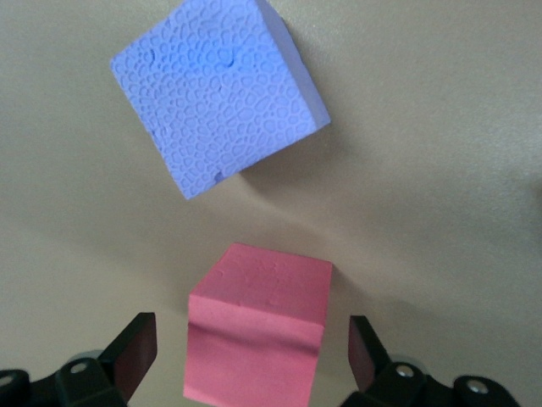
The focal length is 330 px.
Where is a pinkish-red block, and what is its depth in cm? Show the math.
Position in the image: (258, 307)
Endpoints: (189, 319), (322, 336)
Size in pixels = √((322 - 189)² + (336 - 319)²) = 134 px
Actual size ≈ 5.8 cm
Depth = focal length × actual size / size in pixels = 330 × 5.8 / 134 = 14.3 cm
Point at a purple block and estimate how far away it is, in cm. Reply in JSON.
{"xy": [215, 80], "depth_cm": 11.3}
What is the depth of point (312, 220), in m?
0.18
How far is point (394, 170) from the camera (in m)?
0.17
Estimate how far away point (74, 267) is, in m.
0.23
